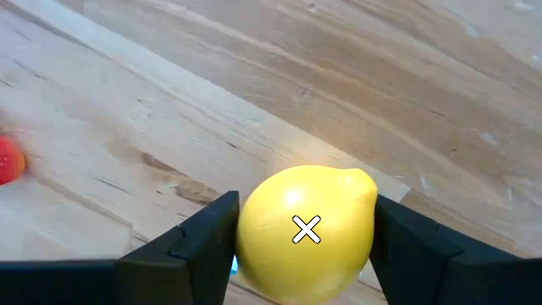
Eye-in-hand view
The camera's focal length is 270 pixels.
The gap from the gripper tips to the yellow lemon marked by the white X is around 3.3 cm.
